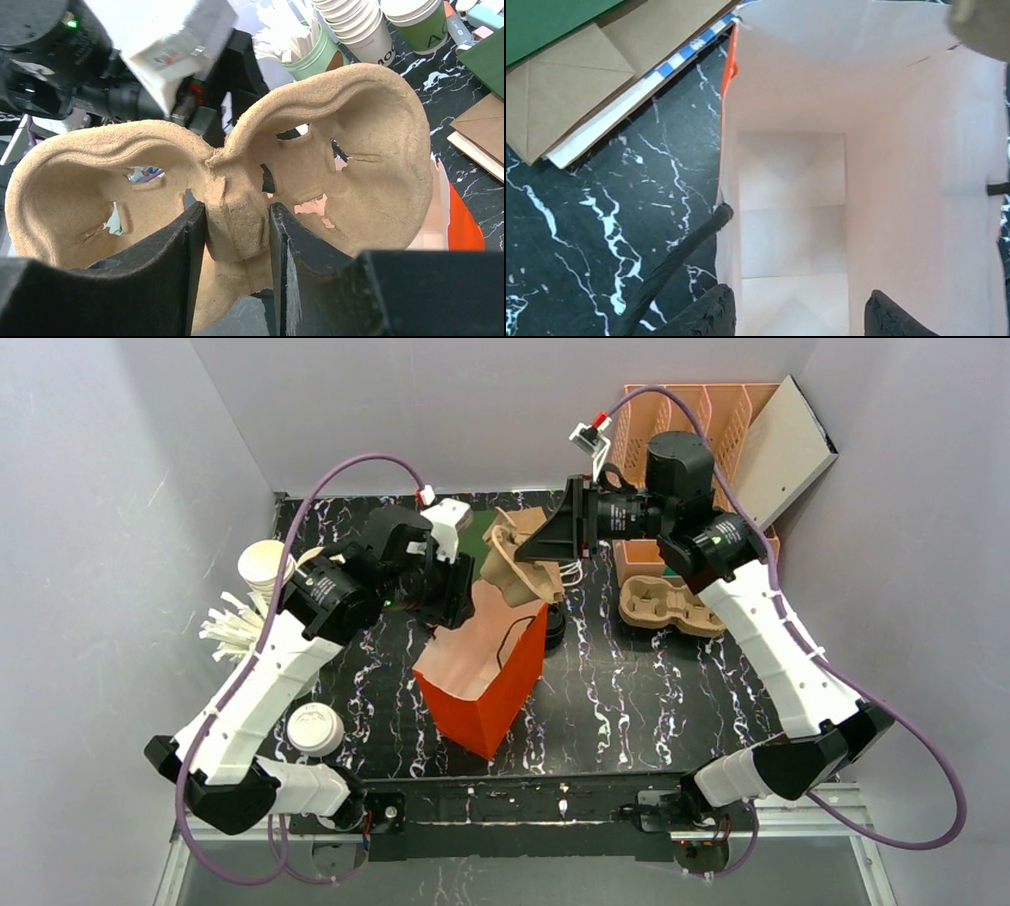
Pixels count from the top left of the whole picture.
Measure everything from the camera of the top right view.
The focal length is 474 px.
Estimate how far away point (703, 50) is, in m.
0.427
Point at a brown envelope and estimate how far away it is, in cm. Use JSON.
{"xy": [591, 67], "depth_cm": 37.0}
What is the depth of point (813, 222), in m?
0.454
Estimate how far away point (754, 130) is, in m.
0.436
